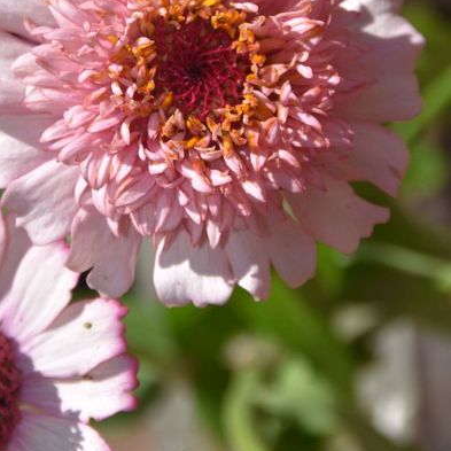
Q: please estimate depth for the pink zinnia flower seen at [191, 84]
Give it in cm. Digits only.
A: 27.0
Q: Need depth of the surface at [98, 332] from the camera. Give it in cm. Digits only.
A: 27.0
Q: Estimate the distance from the camera to the crested center floret seen at [195, 65]. Give it in cm. Digits only.
A: 27.1
Q: How far off is the surface at [137, 186] from whoever took this picture? Give it in cm. Digits only.
A: 26.4
Q: Report the depth value at the dark red flower center seen at [197, 67]. Give it in cm. Digits only.
A: 27.0
